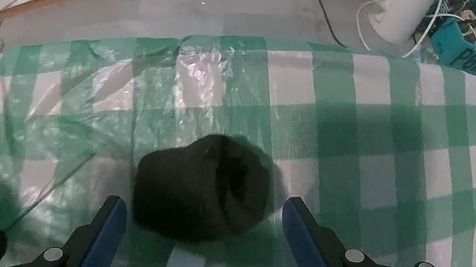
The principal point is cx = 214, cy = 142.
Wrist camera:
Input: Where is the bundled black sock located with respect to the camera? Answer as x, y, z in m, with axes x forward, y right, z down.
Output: (0.111, 0.001, 0.024)
